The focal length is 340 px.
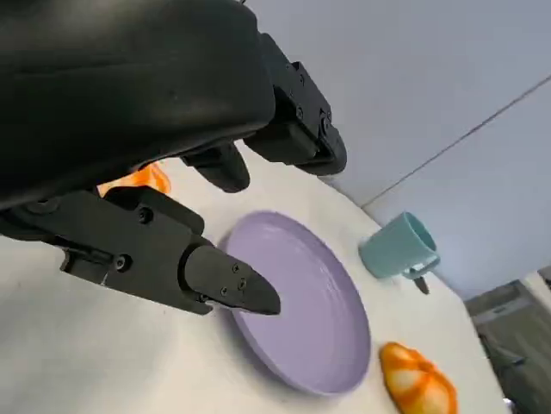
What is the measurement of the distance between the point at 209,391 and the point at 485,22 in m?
0.55

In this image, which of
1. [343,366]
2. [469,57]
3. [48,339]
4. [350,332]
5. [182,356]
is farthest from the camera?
[469,57]

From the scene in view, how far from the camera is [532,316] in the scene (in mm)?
3313

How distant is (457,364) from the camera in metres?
0.58

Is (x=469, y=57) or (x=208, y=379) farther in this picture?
(x=469, y=57)

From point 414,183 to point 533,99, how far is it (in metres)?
0.22

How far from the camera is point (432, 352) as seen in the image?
21.31 inches

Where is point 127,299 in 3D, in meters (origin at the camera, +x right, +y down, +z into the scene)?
(-0.111, 0.067, 0.246)

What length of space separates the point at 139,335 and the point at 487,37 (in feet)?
1.83

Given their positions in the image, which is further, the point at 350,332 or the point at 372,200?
the point at 372,200

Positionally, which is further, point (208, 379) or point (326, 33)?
point (326, 33)

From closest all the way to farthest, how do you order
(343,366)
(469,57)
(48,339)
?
1. (48,339)
2. (343,366)
3. (469,57)

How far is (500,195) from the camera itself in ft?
2.05

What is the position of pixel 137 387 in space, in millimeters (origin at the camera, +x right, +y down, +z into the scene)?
(-92, 116, 216)

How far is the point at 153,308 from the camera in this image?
25.7 centimetres

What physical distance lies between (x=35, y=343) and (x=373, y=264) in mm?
462

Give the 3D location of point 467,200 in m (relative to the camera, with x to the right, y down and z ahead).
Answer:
(0.359, -0.015, 0.648)

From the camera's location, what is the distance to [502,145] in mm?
562

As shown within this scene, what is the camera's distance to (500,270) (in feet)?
2.46

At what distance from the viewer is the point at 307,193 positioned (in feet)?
1.88

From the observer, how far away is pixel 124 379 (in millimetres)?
214

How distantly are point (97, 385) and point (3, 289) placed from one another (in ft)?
0.26

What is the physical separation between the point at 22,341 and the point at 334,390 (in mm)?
248
